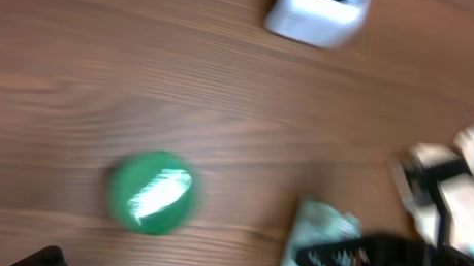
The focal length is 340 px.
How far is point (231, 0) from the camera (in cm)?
39.5
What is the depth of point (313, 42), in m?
0.419
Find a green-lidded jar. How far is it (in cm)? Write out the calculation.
Position in the image: (153, 183)
Endpoints: (109, 193), (197, 193)
Apparent size = 197 − 109 = 88 px
Real size ≈ 6.6 cm
Distance from the camera = focal length × real size ÷ apparent size = 340 × 6.6 ÷ 88 = 25.5 cm
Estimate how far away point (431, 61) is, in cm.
50.4
